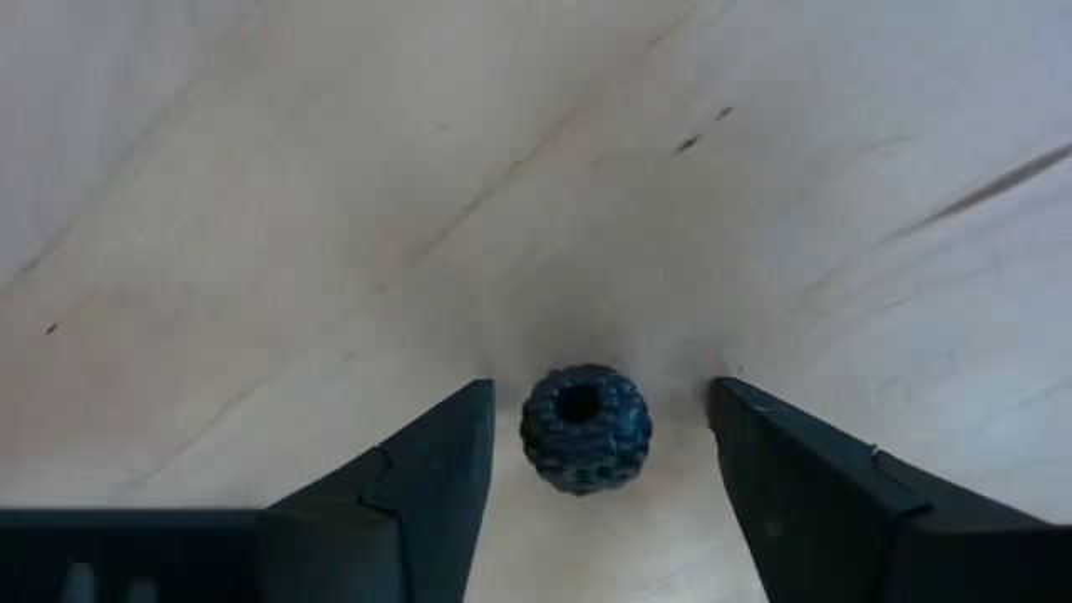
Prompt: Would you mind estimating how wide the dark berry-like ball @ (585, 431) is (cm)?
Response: roughly 2.4 cm

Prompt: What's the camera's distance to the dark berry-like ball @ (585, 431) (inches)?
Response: Its depth is about 3.7 in.

